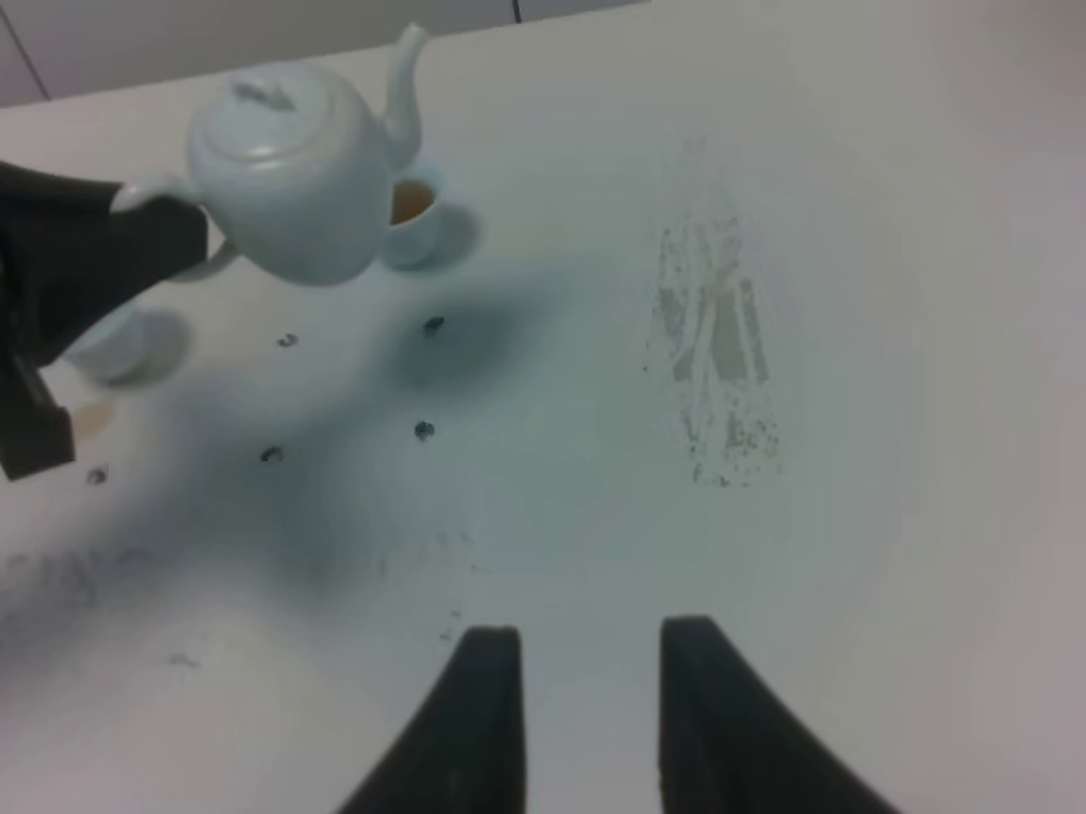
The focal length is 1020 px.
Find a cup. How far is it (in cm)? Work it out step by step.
Position in the image: (413, 236)
Edges: (406, 267), (426, 164)
Size in the image = √((426 − 406)² + (267 − 164)²) = 105 px
True size ≈ 5.5 cm
Depth = focal length × true size ÷ size in the image = 1020 × 5.5 ÷ 105 = 53.4 cm
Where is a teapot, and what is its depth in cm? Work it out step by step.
Position in the image: (292, 156)
Edges: (229, 82), (385, 235)
Size in the image = √((385 − 229)² + (235 − 82)²) = 219 px
True size ≈ 7.9 cm
Depth = focal length × true size ÷ size in the image = 1020 × 7.9 ÷ 219 = 36.8 cm
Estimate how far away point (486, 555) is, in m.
0.43
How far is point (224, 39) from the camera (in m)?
0.73
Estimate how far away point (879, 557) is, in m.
0.40
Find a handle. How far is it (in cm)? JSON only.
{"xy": [138, 194], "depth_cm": 33.8}
